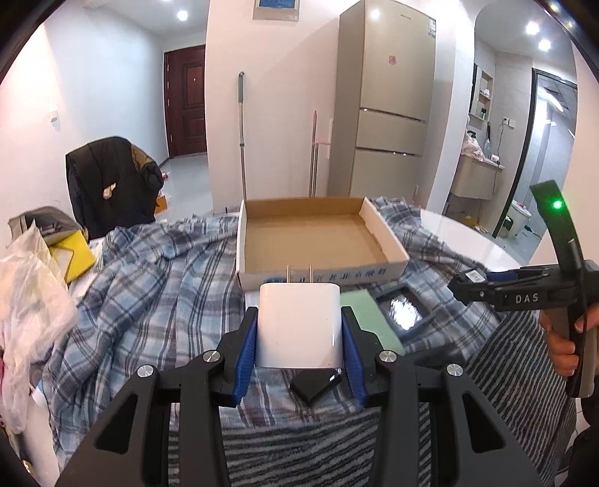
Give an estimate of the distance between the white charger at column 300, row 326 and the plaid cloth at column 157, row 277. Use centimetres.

27.7 cm

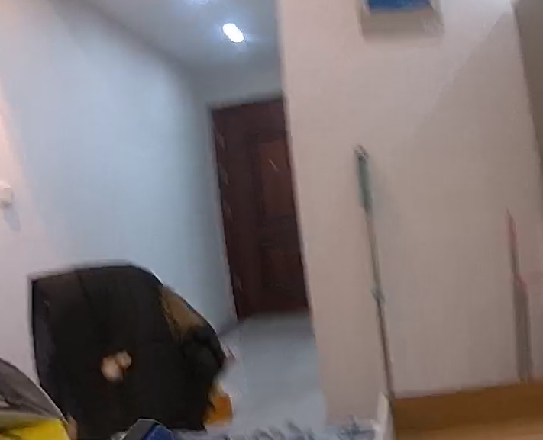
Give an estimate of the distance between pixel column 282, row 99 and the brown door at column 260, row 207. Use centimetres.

108.0 cm

